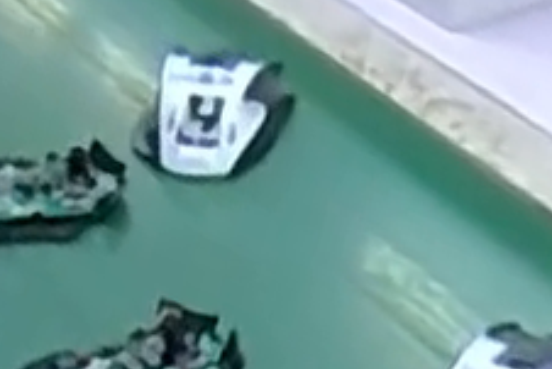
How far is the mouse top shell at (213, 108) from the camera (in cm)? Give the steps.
Endpoints: (141, 118), (289, 118)
Physical size ≈ 7.9 cm
Size in the image = 289 - 141 = 148 px
Focal length ≈ 1480 px
Distance = focal length × physical size / size in the image = 1480 × 7.9 / 148 = 79.0 cm
